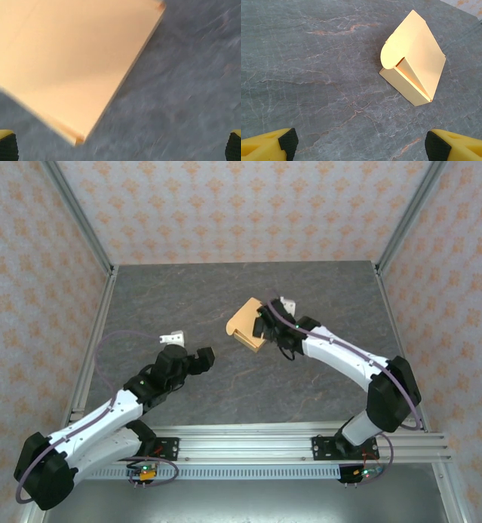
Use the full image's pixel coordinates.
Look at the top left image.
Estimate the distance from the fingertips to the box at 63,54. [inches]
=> 4.8 in
